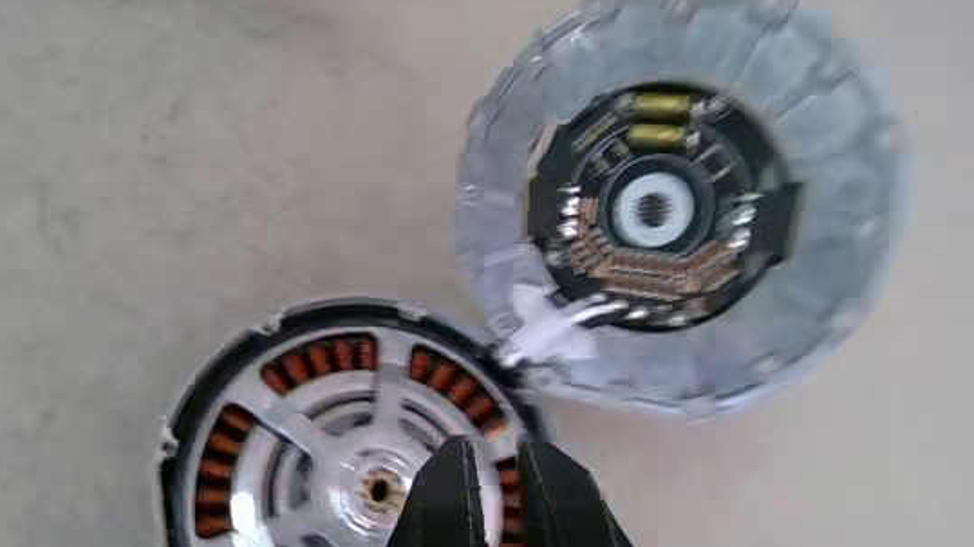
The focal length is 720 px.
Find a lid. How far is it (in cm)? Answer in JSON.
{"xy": [678, 221], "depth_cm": 12.5}
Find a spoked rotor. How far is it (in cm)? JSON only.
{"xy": [324, 463], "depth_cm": 12.5}
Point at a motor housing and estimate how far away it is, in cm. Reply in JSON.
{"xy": [185, 528], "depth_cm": 11.7}
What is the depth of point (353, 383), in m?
0.128
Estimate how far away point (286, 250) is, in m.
0.186
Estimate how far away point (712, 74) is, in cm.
11.8
